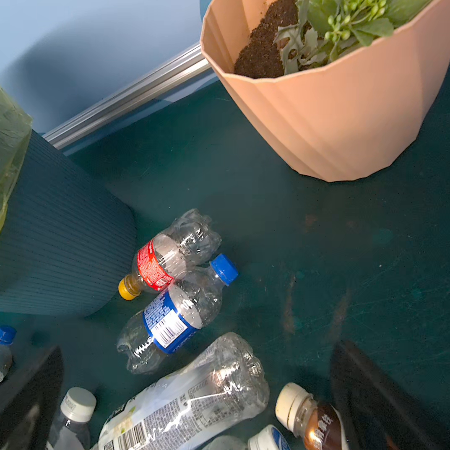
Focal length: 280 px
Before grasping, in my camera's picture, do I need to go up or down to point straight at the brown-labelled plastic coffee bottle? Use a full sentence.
In the gripper's camera frame, the direction toward the brown-labelled plastic coffee bottle is down.
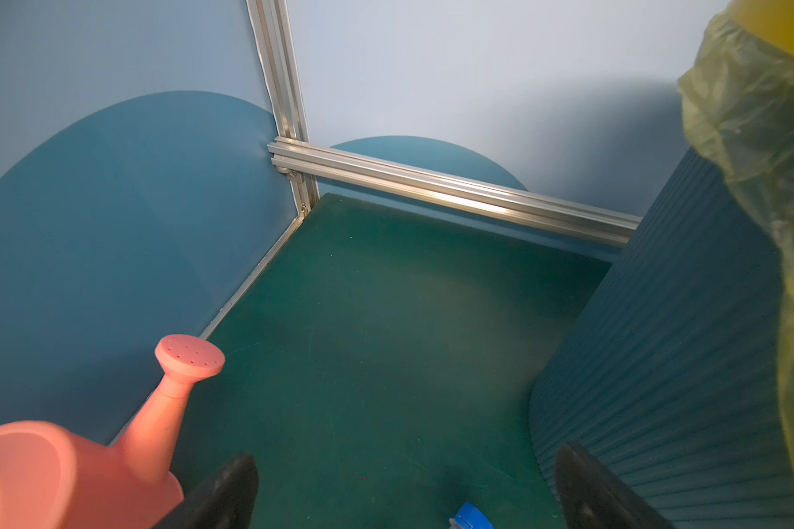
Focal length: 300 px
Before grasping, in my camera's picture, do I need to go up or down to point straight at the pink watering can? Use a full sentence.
In the gripper's camera frame, the direction toward the pink watering can is down.
